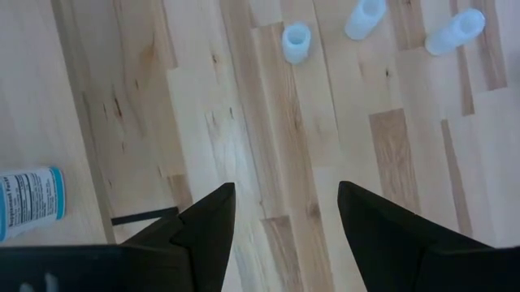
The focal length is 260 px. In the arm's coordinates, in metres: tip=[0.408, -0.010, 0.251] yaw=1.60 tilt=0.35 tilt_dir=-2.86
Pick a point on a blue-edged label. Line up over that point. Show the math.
Blue-edged label: at (58, 178)
Going straight down, the gripper lands at: (287, 160)
Offset right in the picture ~ -0.201 m
Offset up in the picture ~ -0.008 m
Picture right, in the arm's axes = (cos(yaw), sin(yaw)) = (cos(1.60), sin(1.60)) = (-0.029, 1.000)
Picture up, in the arm's axes = (-sin(yaw), cos(yaw)) = (-1.000, -0.029)
Move = offset right * picture right + offset up * picture up = -0.201 * (-0.029, 1.000) + (-0.008) * (-1.000, -0.029) = (0.014, -0.201) m
Goal = tip + move = (0.408, -0.010) + (0.014, -0.201) = (0.422, -0.211) m
Length of the move = sqrt(0.014**2 + (-0.201)**2) = 0.201 m
Lined up to begin with (within 0.02 m)? 0.201 >= 0.02, so no
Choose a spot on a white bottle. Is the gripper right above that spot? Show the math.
White bottle: at (465, 27)
Going straight down, the gripper lands at: (287, 160)
Offset right in the picture ~ 0.192 m
Offset up in the picture ~ 0.146 m
Picture right, in the arm's axes = (cos(yaw), sin(yaw)) = (cos(1.60), sin(1.60)) = (-0.029, 1.000)
Picture up, in the arm's axes = (-sin(yaw), cos(yaw)) = (-1.000, -0.029)
Move = offset right * picture right + offset up * picture up = 0.192 * (-0.029, 1.000) + 0.146 * (-1.000, -0.029) = (-0.152, 0.188) m
Goal = tip + move = (0.408, -0.010) + (-0.152, 0.188) = (0.256, 0.178) m
Length of the move = sqrt((-0.152)**2 + 0.188**2) = 0.242 m
Lined up (within 0.02 m)? 0.242 >= 0.02, so no
